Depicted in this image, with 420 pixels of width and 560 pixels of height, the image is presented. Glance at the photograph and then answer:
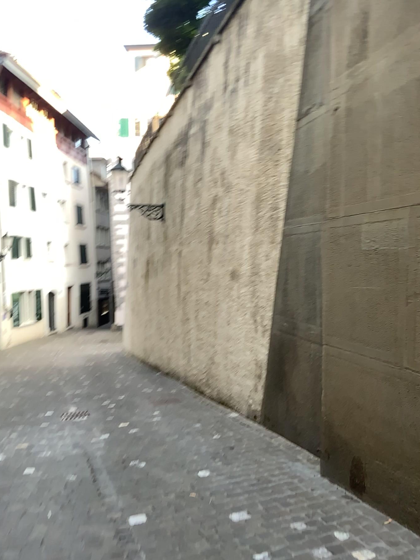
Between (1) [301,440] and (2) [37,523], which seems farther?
(1) [301,440]

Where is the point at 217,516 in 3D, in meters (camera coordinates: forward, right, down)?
(3.13, 0.04, 1.48)

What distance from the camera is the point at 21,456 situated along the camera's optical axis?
474cm

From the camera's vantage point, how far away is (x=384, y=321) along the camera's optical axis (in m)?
2.87

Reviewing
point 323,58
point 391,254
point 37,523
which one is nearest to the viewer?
point 391,254

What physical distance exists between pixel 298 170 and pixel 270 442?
8.14 ft

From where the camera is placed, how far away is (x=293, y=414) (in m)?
4.34

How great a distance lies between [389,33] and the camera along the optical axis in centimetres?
278

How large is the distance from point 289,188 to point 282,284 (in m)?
0.86

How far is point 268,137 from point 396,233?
2.53m

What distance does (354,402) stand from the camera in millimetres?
3184

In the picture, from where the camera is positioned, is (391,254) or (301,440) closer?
(391,254)

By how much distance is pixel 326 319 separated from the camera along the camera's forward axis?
3.44 metres

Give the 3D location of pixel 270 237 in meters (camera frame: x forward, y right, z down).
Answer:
(4.87, 0.60, -0.42)

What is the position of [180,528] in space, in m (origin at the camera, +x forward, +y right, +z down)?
(3.01, -0.18, 1.50)

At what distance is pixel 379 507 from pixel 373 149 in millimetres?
2110

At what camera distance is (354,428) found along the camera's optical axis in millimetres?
3187

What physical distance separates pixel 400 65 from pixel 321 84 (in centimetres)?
98

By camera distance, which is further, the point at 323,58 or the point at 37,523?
the point at 323,58

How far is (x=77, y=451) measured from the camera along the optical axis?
4807mm

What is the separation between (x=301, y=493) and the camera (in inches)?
133

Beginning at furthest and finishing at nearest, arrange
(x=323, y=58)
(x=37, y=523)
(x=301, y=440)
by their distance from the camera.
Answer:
(x=301, y=440) > (x=323, y=58) > (x=37, y=523)

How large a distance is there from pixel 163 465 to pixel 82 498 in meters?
0.79
